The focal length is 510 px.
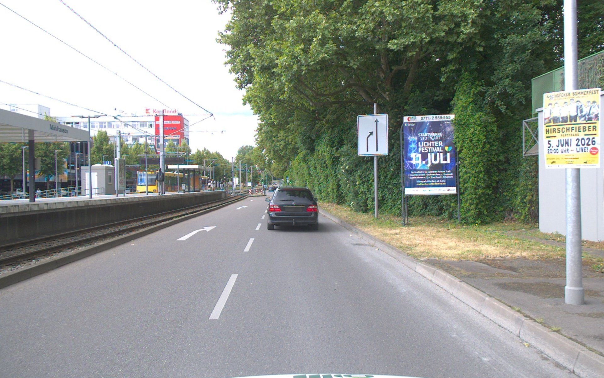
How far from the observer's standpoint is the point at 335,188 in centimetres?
3316

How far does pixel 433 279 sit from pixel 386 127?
13.2 meters

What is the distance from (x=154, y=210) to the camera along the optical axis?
32863 millimetres

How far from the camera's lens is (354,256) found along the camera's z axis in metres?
11.1

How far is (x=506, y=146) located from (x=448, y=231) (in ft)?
15.3

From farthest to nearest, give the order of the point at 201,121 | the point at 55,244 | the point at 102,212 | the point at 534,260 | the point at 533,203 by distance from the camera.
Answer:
the point at 201,121, the point at 102,212, the point at 533,203, the point at 55,244, the point at 534,260

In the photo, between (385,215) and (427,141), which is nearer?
(427,141)

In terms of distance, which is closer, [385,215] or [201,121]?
[385,215]

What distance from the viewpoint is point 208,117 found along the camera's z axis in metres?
42.4

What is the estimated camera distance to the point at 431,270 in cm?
860

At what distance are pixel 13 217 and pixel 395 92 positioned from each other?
16.7 meters

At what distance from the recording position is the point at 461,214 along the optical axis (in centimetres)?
1780

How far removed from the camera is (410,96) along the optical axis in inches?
870

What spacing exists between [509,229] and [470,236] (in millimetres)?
2966

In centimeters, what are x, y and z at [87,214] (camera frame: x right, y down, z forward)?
(-947, 117, 2190)

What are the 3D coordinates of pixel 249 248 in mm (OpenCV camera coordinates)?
(-1405, 1452, 12477)

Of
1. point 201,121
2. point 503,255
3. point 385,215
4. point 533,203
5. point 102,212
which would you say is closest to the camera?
point 503,255

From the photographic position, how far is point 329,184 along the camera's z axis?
35155 mm

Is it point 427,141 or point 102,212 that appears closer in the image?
point 427,141

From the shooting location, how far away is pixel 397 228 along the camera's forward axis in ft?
52.8

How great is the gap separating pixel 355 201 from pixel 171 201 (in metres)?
17.8

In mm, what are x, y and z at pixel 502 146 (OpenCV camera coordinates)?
(6692, -1296, 17368)

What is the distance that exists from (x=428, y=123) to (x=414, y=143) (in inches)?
32.3
